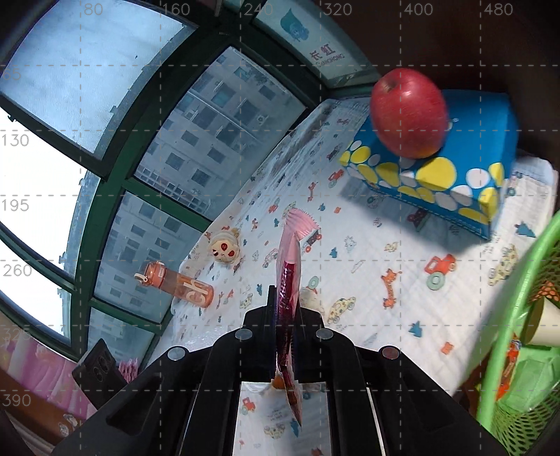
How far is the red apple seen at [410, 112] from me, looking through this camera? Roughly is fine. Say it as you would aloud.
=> thirteen centimetres
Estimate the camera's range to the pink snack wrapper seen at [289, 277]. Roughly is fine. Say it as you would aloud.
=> eight centimetres
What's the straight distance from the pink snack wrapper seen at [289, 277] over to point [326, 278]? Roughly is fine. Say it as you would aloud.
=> twenty-six centimetres
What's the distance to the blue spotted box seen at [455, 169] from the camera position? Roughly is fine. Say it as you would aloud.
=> fourteen centimetres
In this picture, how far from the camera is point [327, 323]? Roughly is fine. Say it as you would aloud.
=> twenty-eight centimetres
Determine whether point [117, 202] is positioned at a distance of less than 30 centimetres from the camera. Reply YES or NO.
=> NO
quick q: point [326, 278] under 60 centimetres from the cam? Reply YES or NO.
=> YES
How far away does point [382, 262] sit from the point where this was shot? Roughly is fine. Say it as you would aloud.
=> twenty-six centimetres
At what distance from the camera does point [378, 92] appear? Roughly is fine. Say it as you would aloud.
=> fifteen centimetres
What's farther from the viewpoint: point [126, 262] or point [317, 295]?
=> point [126, 262]
